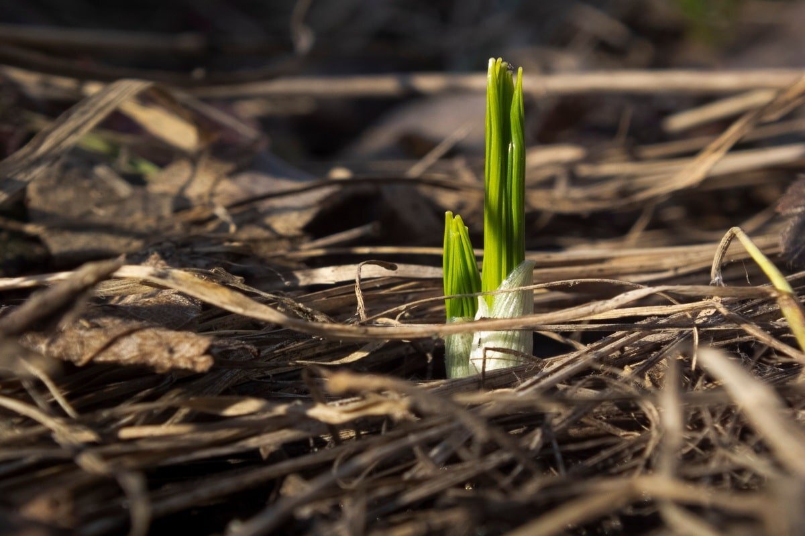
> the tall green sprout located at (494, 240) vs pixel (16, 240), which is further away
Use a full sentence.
Comparing the tall green sprout located at (494, 240) with pixel (16, 240), the object at greater depth is pixel (16, 240).
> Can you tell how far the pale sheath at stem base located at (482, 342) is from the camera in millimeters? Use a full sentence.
The camera's distance to the pale sheath at stem base located at (482, 342) comes out to 199 mm.
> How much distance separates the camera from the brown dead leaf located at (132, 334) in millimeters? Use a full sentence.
From the look of it, the brown dead leaf located at (132, 334) is 179 mm from the camera.
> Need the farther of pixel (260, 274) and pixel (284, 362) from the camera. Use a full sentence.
Measured from the camera, the farther of pixel (260, 274) and pixel (284, 362) is pixel (260, 274).
